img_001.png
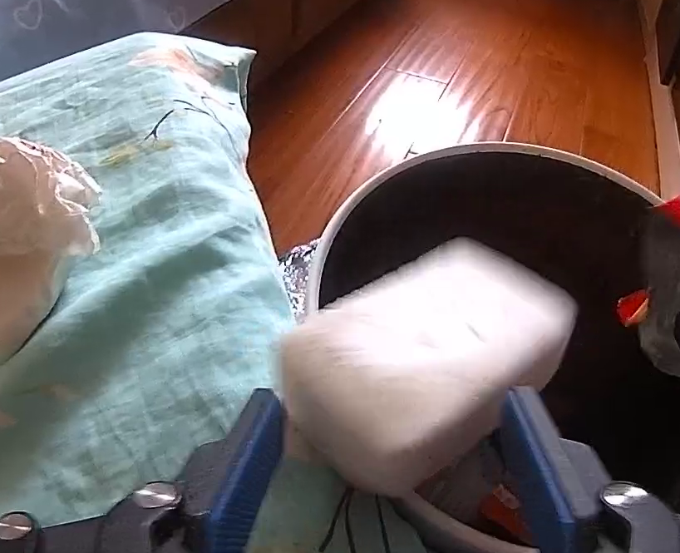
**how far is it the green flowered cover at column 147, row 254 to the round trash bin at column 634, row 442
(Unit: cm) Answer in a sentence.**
It's about 24.8 cm.

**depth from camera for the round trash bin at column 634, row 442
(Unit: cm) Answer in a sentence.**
The camera is 22.9 cm from the round trash bin at column 634, row 442.

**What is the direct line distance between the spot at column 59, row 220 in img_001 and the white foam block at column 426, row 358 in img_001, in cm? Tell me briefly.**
roughly 11.8 cm

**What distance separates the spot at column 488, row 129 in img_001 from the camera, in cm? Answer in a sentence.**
That's 101.0 cm.

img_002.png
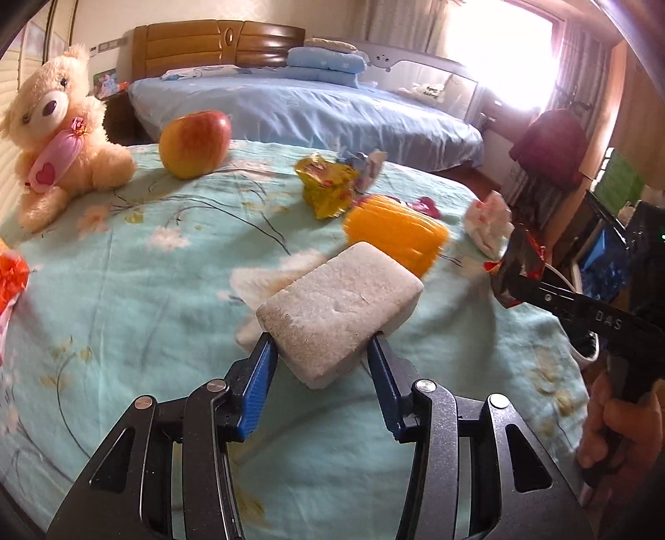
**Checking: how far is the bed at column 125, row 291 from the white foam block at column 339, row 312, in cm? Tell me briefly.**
Best guess: 15.2 cm.

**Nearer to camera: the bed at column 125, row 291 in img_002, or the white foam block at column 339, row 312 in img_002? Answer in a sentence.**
The white foam block is nearer.

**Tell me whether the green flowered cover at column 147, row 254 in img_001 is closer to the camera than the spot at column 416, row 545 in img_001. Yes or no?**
no

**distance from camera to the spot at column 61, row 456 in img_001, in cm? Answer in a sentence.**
It's 13.1 cm away.

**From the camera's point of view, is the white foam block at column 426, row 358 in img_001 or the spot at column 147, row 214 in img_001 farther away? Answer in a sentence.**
My answer is the spot at column 147, row 214 in img_001.

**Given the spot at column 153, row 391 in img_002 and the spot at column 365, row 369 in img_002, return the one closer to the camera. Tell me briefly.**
The spot at column 153, row 391 in img_002, I think.

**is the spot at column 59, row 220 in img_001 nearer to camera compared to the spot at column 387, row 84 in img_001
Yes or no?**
yes

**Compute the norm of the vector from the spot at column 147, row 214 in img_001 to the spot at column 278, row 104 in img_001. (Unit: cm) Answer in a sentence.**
It comes to 91.9 cm.

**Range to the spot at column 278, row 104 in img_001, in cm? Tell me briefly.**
Somewhere near 103.8 cm.

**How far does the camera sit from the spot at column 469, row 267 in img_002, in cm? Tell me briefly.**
Approximately 22.9 cm.

